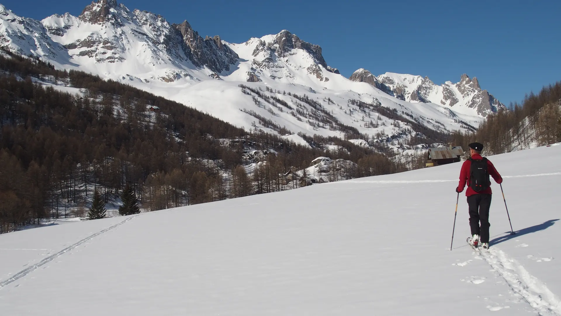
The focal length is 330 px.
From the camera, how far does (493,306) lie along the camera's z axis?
5109 millimetres

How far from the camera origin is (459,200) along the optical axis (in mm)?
17312

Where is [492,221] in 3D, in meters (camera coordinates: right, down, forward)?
(7.34, 2.21, 11.33)

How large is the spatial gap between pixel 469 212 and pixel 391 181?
29.9 meters

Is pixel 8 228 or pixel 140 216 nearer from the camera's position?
pixel 140 216

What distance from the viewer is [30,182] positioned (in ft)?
229

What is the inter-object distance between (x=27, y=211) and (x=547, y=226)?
70.0m

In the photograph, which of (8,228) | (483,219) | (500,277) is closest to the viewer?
(500,277)

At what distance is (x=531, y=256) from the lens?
709 cm

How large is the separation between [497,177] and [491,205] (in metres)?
6.39

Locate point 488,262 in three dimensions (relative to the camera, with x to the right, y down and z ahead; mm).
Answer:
(4600, 2305, 7234)

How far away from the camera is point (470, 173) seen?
360 inches

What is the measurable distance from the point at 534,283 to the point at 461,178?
12.9 ft

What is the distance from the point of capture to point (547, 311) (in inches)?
191

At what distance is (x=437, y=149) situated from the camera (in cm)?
7919

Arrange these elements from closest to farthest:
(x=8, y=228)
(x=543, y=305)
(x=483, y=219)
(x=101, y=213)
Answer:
(x=543, y=305) → (x=483, y=219) → (x=8, y=228) → (x=101, y=213)

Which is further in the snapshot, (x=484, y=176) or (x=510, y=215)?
(x=510, y=215)

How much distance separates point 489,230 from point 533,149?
49704mm

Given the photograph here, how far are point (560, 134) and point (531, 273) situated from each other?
266 feet

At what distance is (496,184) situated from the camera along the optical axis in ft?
74.6

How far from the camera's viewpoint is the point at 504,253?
7.64m

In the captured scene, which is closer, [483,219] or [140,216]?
[483,219]

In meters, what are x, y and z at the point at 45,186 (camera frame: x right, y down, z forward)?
(-53.83, 6.52, 74.88)
